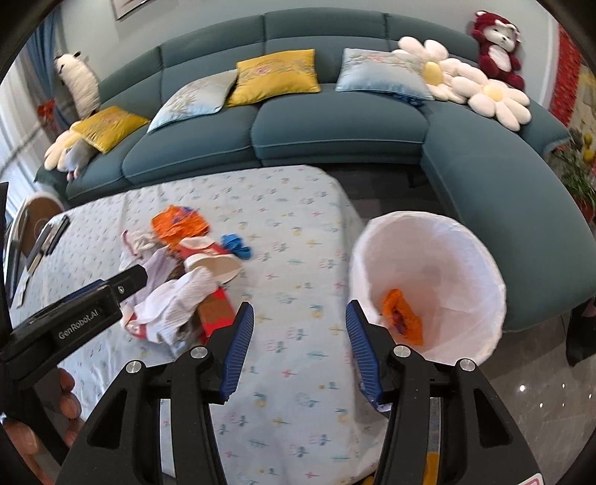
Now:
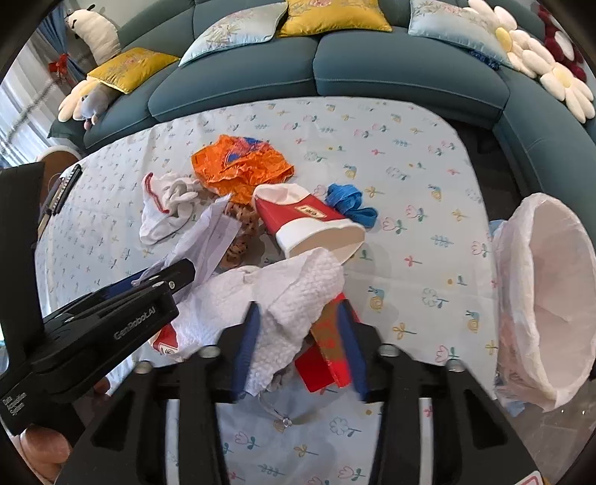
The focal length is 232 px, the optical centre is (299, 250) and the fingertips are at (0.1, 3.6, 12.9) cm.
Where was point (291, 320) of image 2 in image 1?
[184, 298]
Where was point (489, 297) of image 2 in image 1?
[332, 295]
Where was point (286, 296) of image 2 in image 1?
[183, 288]
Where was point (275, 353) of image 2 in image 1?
[178, 317]
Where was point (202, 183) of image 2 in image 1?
[157, 238]
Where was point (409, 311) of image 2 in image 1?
[267, 306]
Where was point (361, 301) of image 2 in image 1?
[237, 301]
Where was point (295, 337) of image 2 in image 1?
[187, 308]
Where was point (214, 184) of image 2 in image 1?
[164, 238]
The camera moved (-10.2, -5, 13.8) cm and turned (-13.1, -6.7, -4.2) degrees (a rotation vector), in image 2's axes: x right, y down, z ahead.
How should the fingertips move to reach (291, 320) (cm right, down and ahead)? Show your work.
In image 1: (184, 298)
Lens distortion: large, but it has little effect on this depth
With the camera's turn undone = (184, 298) rotated by (13.1, 6.7, 4.2) degrees = (217, 236)
Parallax in y = 236 − 320 = -84 px
Pixels from centre = 236 − 250 = -14 px
Depth = (focal length × move down − pixels from centre × move ahead) ÷ parallax = (232 × (-5) − (-14) × 13.8) ÷ (-84) = (-1160 − (-193.2)) ÷ (-84) = -966.8 ÷ (-84) = 11.5 cm
Right of the camera = (x − centre x) × depth ÷ focal length = (291 − 299) × 11.5 ÷ 232 = -0.4 cm
Down from the camera = (y − centre y) × depth ÷ focal length = (320 − 250) × 11.5 ÷ 232 = 3.5 cm
Offset = (right, down, depth) − fingertips = (-0.4, 3.5, 11.5) − (0.1, 3.6, 12.9) = (-0.5, -0.1, -1.4) cm
Would closing now pinch that exact spot? yes
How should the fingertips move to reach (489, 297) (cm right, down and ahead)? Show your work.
In image 1: (332, 295)
Lens distortion: too large to triangulate
Estimated depth ≈ 16.1 cm
Right of the camera ≈ 18.0 cm
Down from the camera ≈ 4.4 cm
Offset = (right, down, depth) − fingertips = (18.0, 4.4, 16.1) − (0.1, 3.6, 12.9) = (17.9, 0.8, 3.2) cm
Would closing now pinch that exact spot? no
